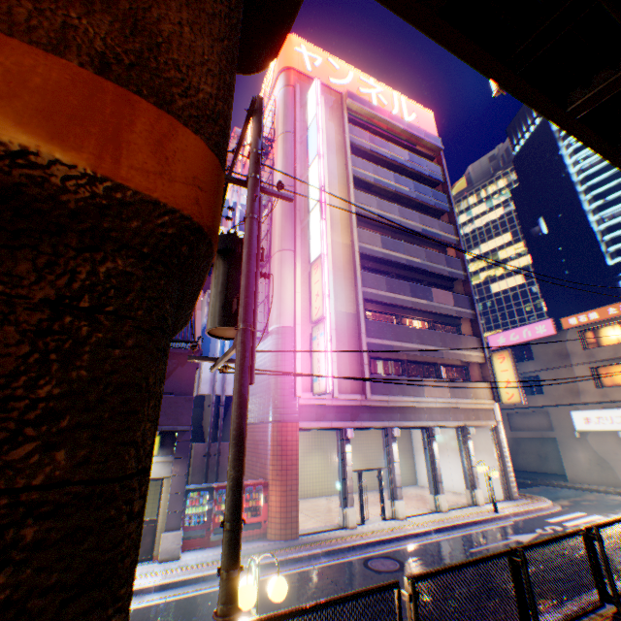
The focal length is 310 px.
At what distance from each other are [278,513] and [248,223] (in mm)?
12617

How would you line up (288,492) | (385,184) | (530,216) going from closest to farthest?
(288,492)
(385,184)
(530,216)

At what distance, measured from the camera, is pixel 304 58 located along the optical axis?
2361 centimetres

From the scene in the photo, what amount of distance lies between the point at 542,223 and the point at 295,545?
65.7m

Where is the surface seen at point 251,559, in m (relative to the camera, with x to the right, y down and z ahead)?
(-0.84, 3.58, 4.47)

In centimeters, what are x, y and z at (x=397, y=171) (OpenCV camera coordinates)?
(736, -1180, 2631)

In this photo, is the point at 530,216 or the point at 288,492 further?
the point at 530,216

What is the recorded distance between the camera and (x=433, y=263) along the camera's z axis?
22.5 m

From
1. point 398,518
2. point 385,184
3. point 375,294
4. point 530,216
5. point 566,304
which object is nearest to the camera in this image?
point 398,518

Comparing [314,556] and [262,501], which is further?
[262,501]

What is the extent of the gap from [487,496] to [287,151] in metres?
25.5

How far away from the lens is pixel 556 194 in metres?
54.3

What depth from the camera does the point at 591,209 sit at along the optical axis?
4941 centimetres

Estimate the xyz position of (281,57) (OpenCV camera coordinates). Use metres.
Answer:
(-2.16, -19.05, 23.41)

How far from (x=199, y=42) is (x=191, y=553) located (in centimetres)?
1465

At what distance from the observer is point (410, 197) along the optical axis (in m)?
24.1

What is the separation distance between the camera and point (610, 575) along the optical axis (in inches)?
219

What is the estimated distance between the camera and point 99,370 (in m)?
0.77

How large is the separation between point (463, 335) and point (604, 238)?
4486 cm

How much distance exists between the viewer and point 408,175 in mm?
26734

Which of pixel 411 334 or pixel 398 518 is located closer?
pixel 398 518

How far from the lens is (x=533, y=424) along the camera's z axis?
27.5m

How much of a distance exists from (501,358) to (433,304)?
5.56 m
